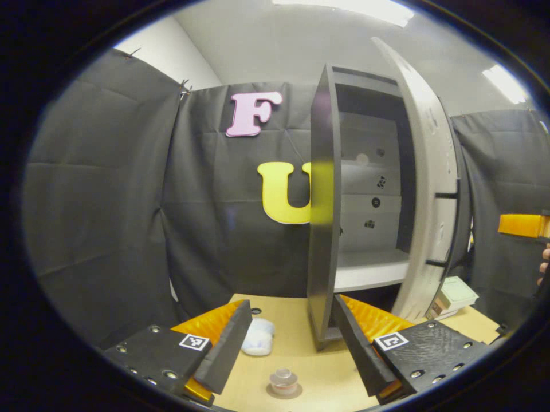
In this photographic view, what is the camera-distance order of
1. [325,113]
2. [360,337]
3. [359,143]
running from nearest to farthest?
1. [360,337]
2. [325,113]
3. [359,143]

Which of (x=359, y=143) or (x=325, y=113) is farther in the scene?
(x=359, y=143)

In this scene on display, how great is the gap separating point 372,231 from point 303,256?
0.356 meters

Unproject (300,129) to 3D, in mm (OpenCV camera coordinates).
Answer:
(124, -452, 868)

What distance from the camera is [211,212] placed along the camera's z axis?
875mm

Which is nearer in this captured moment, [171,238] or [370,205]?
[370,205]

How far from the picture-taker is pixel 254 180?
2.828 ft

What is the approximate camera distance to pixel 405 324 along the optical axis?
76 millimetres

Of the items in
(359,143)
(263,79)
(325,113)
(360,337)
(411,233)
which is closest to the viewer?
(360,337)

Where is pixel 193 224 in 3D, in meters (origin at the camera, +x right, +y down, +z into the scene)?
(-0.425, 0.104, 0.885)

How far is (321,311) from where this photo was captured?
406 mm

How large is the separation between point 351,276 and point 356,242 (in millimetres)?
255

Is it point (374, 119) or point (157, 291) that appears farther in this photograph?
point (157, 291)

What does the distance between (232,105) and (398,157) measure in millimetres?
927

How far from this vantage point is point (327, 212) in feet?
1.314

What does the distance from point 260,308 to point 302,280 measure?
27.0 centimetres

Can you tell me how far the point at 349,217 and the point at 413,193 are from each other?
0.283m

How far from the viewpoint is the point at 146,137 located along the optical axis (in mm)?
752

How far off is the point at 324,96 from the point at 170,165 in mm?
876

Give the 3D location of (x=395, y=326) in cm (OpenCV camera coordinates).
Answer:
(7.9, 9.5, 7.8)

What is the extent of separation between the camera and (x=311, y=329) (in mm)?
578

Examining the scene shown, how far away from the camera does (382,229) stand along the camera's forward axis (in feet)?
2.135

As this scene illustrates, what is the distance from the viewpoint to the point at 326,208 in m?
0.408
